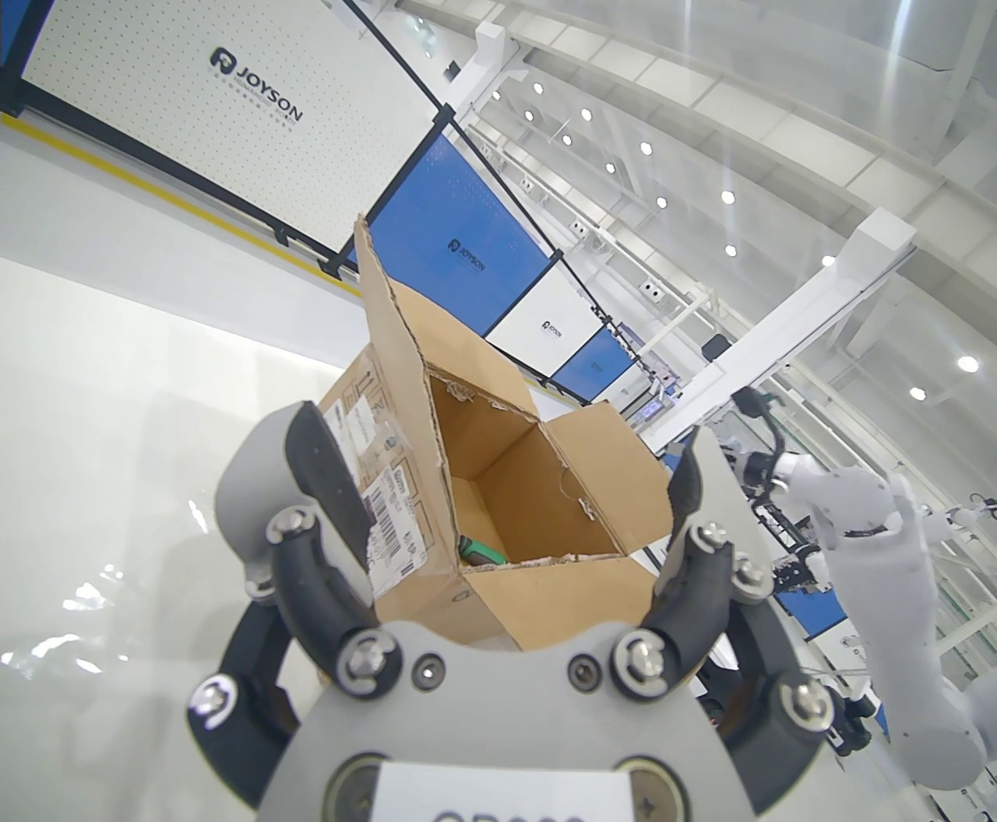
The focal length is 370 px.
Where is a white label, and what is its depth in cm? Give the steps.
Position in the image: (396, 549)
Endpoints: (375, 480), (402, 579)
Size in pixels = sqrt((402 - 375)**2 + (579 - 480)**2) = 103 px
Physical size ~ 7.6 cm
Distance from the camera = focal length * physical size / size in pixels = 370 * 7.6 / 103 = 27.3 cm
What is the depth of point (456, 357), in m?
0.472
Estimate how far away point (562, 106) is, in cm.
702.3
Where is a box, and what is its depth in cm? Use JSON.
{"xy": [579, 483], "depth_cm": 51.1}
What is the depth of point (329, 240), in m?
2.188
